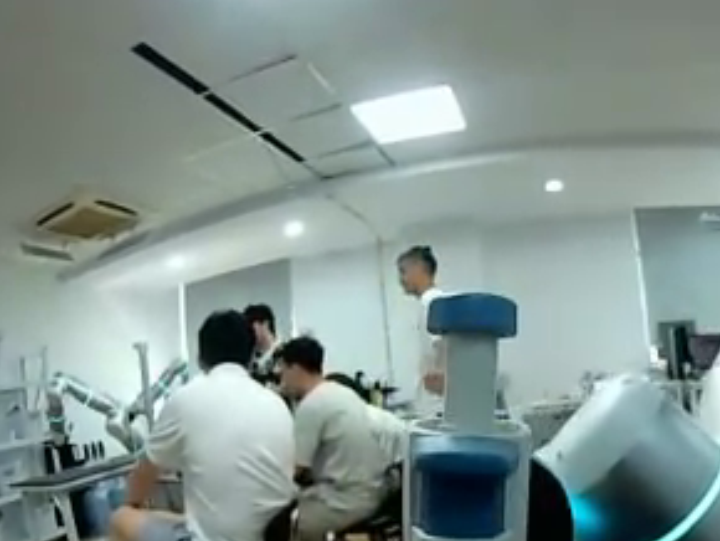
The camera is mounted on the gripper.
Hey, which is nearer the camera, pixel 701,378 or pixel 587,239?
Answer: Pixel 701,378 is nearer the lens.
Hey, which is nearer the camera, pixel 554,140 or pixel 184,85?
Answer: Pixel 184,85 is nearer the lens.
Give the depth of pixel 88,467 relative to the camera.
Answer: Roughly 3.01 m.
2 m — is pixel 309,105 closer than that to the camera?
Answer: no
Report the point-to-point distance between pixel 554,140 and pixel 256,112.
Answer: Close to 2.08 m.
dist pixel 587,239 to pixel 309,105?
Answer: My estimate is 3.30 m.
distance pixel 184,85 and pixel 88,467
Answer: My estimate is 2.34 m.
